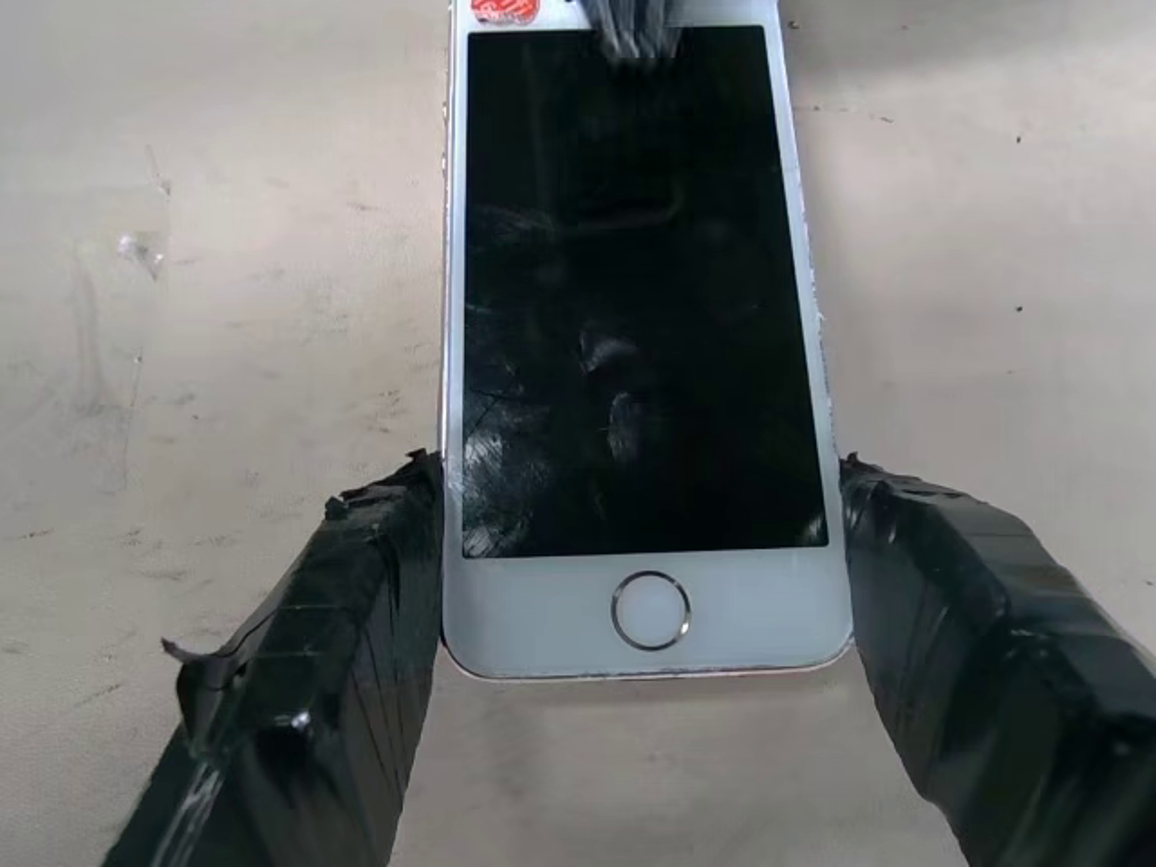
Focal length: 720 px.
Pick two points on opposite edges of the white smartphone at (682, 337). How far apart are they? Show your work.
Real size ~ 5.5 cm
Edge pixels: (446, 340), (819, 336)
Apparent size = sqrt((819 - 446)**2 + (340 - 336)**2) = 373 px
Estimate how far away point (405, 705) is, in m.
0.08
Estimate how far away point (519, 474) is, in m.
0.10
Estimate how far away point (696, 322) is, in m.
0.10
